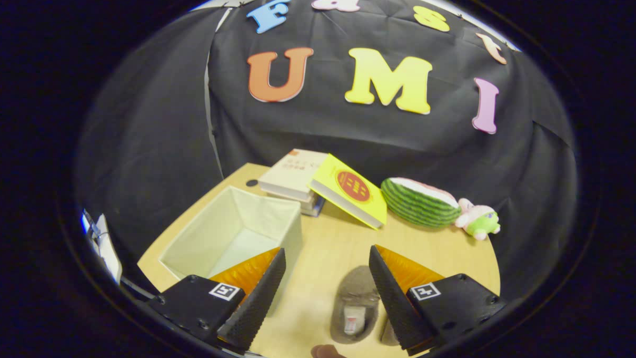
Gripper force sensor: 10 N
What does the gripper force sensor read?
The gripper force sensor reads 10 N.
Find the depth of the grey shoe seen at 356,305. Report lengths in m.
It's about 0.248 m away.
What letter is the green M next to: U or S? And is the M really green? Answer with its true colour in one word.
Yellow
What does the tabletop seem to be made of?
The tabletop seems to be made of light-coloured wood.
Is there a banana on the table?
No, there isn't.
